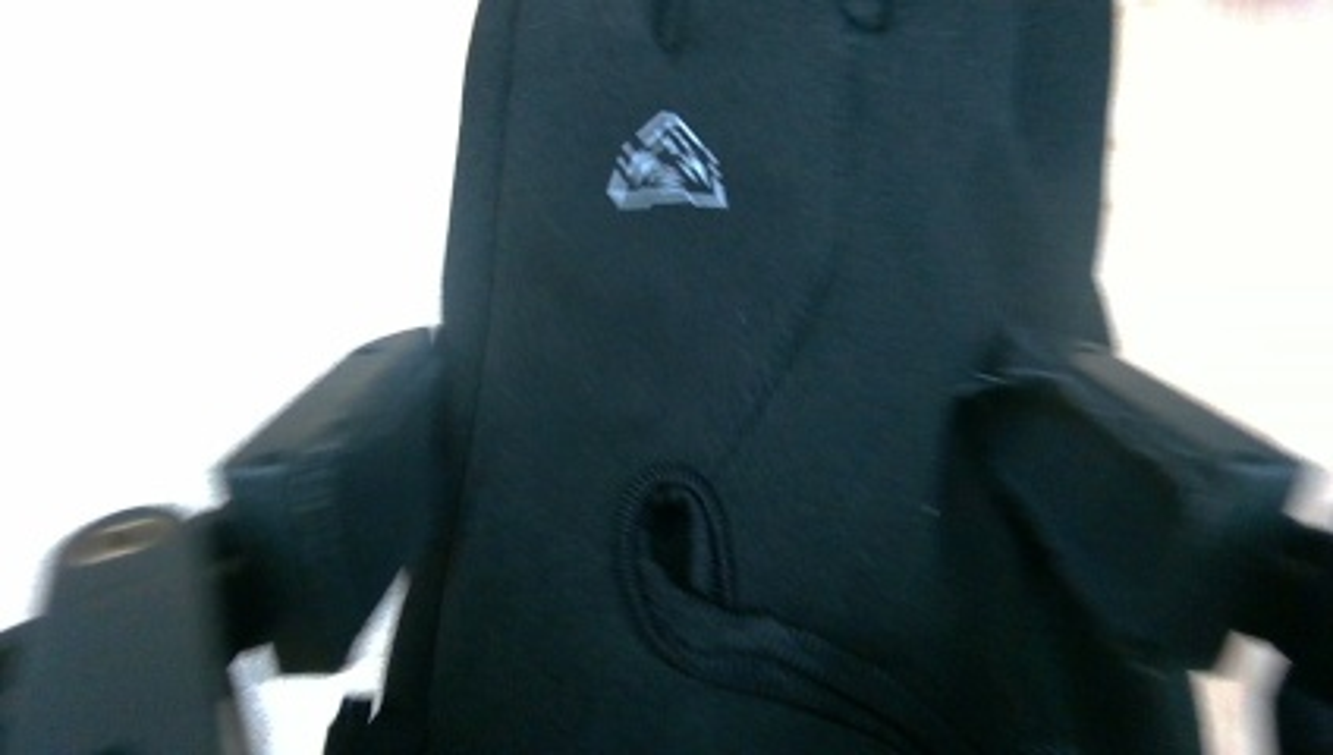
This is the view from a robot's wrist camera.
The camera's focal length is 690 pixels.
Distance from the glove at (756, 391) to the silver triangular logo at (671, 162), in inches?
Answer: 1.8 in
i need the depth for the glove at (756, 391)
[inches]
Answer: 4.7 in
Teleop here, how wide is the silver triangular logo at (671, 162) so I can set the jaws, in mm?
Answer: 18 mm
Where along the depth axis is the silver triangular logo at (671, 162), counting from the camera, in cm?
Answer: 12.7 cm
